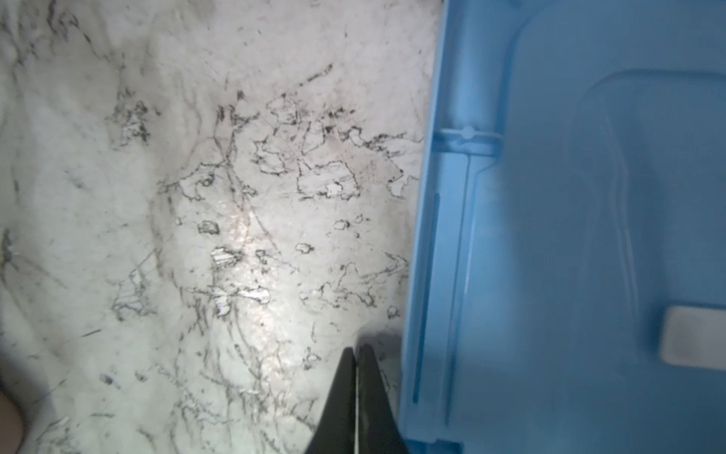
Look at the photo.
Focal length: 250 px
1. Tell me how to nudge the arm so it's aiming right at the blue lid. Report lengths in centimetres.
Translate 7.7 cm to the right and 4.6 cm up.
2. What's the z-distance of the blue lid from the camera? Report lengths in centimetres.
8.8 cm, roughly.
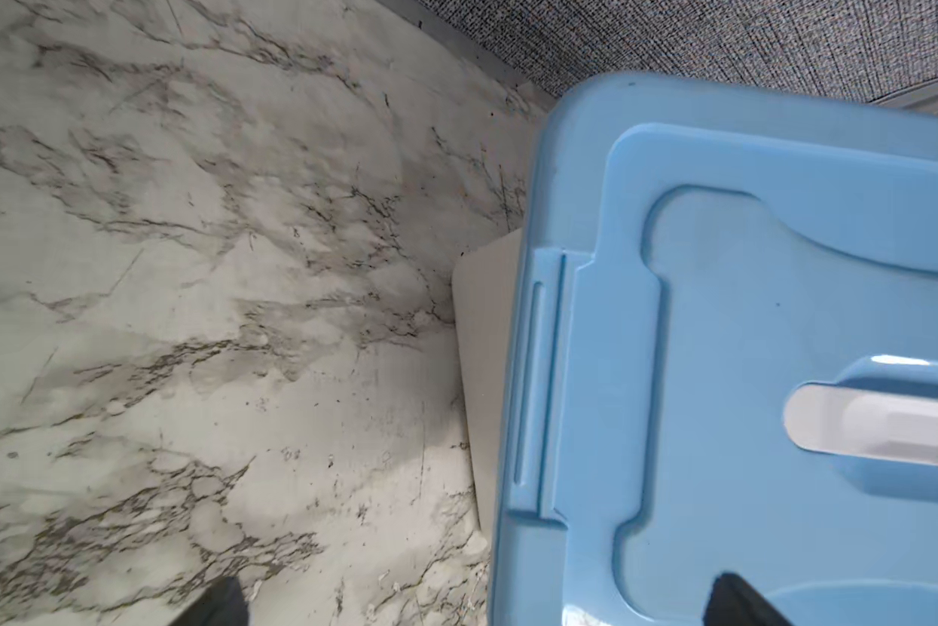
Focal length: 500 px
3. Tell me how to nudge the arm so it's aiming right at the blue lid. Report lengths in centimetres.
Translate 14.7 cm to the right and 2.8 cm up.
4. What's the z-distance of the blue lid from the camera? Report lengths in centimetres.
16.2 cm, roughly.
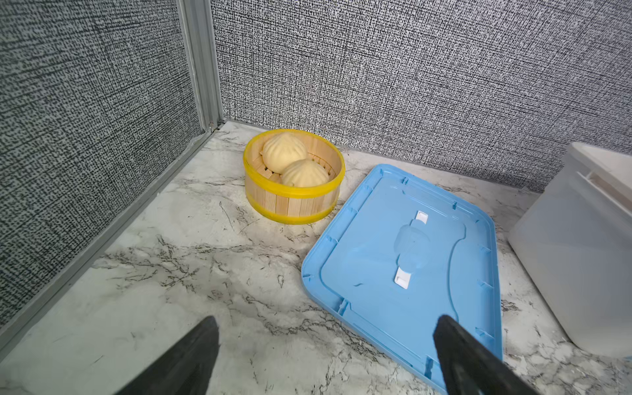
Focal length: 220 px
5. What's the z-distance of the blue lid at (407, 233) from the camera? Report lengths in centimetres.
36.5 cm, roughly.
